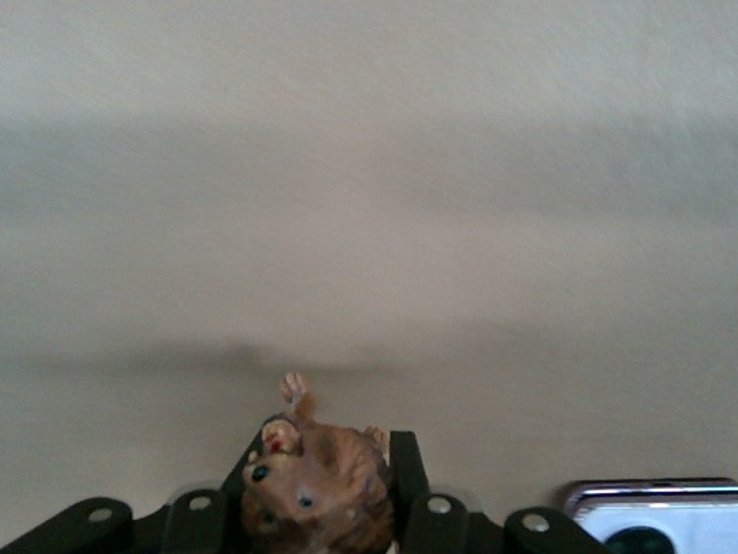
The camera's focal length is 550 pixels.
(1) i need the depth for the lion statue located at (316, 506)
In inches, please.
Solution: 4.1 inches.
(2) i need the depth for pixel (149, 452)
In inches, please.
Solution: 8.2 inches.
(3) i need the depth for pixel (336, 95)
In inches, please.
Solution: 6.9 inches.
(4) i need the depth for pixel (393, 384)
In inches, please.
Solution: 7.9 inches.
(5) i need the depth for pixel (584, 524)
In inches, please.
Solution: 7.9 inches.
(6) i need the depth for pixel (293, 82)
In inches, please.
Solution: 6.8 inches.
